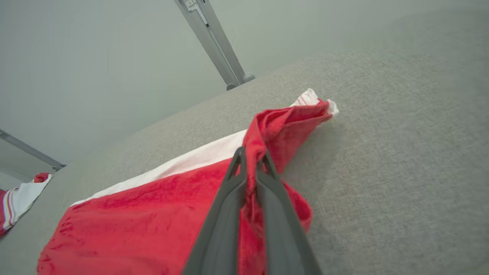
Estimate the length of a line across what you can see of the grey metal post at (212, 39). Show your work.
Real size ≈ 7.4 cm
Edges: (202, 46), (224, 33)
Size in pixels = √((224 - 202)² + (46 - 33)²) = 26 px
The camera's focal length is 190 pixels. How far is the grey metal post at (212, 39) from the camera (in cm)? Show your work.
Distance = focal length · real size / size in pixels = 190 · 7.4 / 26 = 54.1 cm
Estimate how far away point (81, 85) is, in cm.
63.1
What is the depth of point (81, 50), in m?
0.550
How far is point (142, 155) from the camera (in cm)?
30.9
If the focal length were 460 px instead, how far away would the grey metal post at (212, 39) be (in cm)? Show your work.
Distance = focal length · real size / size in pixels = 460 · 7.4 / 26 = 130.9 cm
